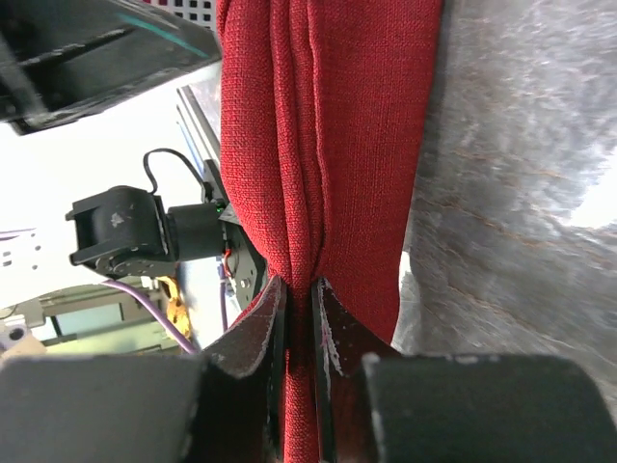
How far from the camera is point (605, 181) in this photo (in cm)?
10.9

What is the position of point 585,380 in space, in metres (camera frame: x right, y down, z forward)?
(0.025, 0.013, 0.033)

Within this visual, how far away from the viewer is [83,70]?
167 mm

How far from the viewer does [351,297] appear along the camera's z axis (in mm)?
150

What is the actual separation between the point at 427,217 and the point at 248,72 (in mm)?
100

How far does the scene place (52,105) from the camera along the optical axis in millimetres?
164

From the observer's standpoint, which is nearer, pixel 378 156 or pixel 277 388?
pixel 277 388

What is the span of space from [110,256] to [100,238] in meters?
0.019

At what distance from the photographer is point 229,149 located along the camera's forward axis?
0.130m

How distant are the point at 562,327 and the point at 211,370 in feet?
0.426

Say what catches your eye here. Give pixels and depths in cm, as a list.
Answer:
- napkin (329,124): 13.1 cm

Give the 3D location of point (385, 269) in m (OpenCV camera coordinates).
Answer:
(0.032, 0.015, 0.155)

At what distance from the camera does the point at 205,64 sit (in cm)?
17.3

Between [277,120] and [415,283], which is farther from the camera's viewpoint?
[415,283]

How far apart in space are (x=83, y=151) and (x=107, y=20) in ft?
1.798

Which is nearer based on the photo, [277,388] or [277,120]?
[277,388]

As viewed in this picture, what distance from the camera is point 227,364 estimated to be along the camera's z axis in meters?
0.070

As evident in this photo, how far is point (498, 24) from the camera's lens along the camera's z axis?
0.131 metres
